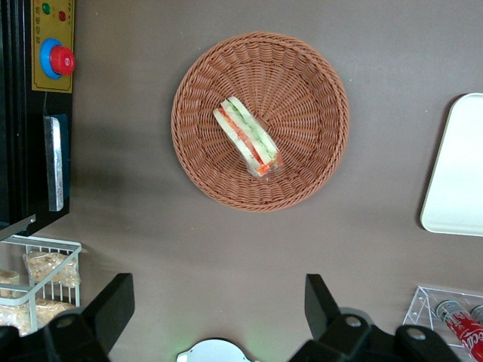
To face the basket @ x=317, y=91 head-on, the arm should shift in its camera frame up.
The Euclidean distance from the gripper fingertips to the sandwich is 31.1cm.
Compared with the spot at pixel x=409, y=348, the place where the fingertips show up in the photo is higher.
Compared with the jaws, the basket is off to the right.
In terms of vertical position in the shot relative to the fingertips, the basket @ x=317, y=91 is further up.
